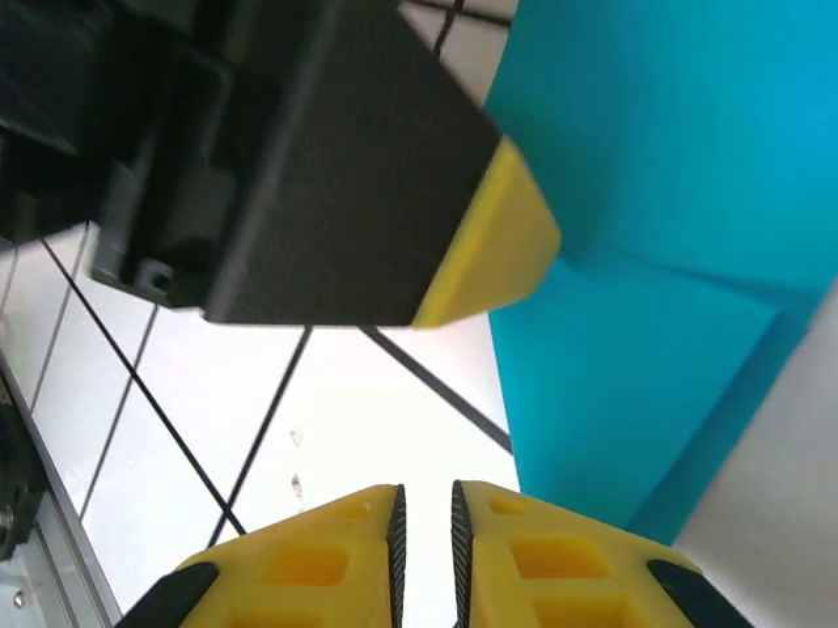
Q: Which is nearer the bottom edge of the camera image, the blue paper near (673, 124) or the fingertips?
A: the fingertips
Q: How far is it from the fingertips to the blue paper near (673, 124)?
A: about 0.100 m
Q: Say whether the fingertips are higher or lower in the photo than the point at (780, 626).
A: higher
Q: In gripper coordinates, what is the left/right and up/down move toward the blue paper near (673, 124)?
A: right by 0.056 m, then up by 0.060 m
